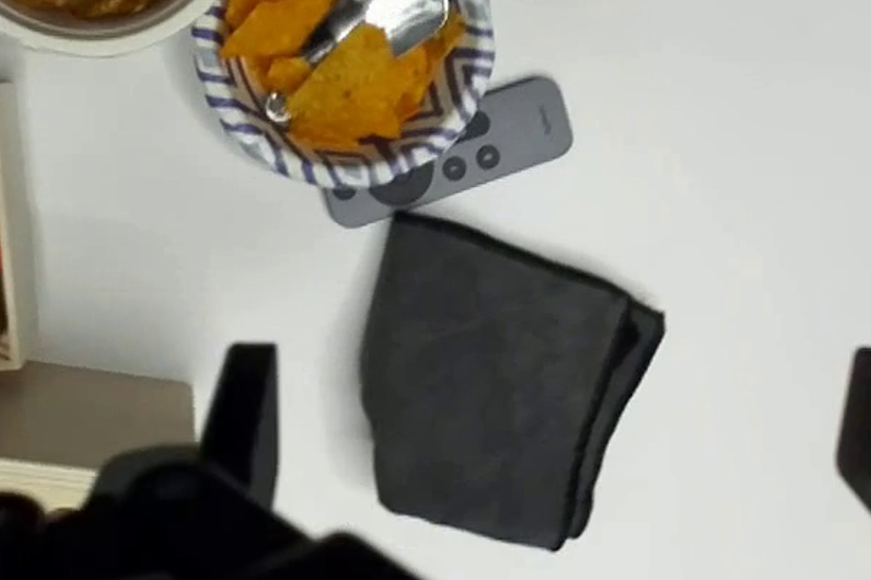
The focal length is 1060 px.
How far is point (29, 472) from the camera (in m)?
0.42
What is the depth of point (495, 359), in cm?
57.0
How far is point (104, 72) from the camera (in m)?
0.54
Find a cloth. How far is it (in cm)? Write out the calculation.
Location: (501, 380)
Edge pixels: (432, 523), (536, 253)
Size in pixels = √((536 − 432)² + (523 − 253)²) = 289 px
True size ≈ 15.6 cm
Distance from the camera = focal length × true size / size in pixels = 1060 × 15.6 / 289 = 57.2 cm
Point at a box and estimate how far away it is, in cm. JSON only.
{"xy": [32, 418], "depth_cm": 47.2}
